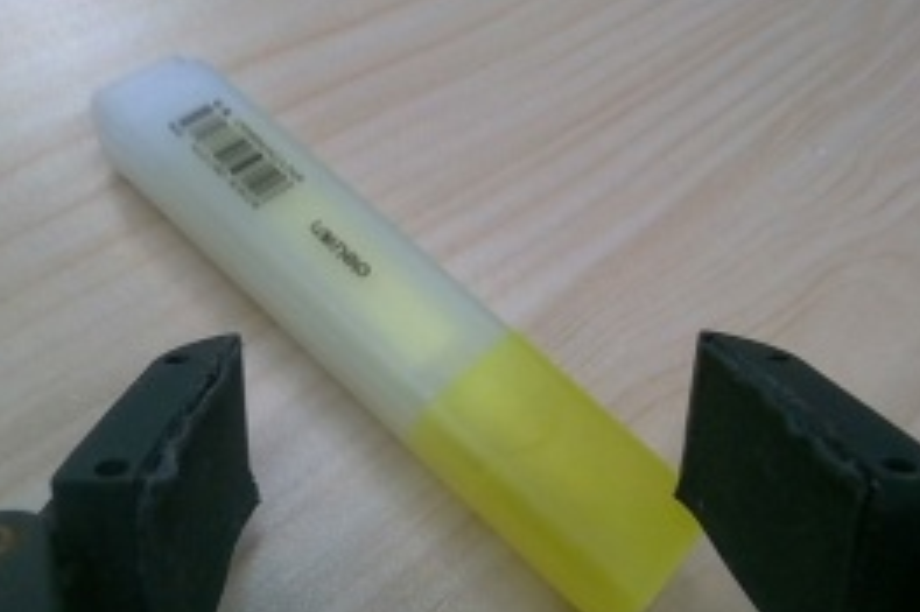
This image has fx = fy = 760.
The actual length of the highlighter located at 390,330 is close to 11.7 cm.
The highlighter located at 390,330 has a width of 2.3 cm.
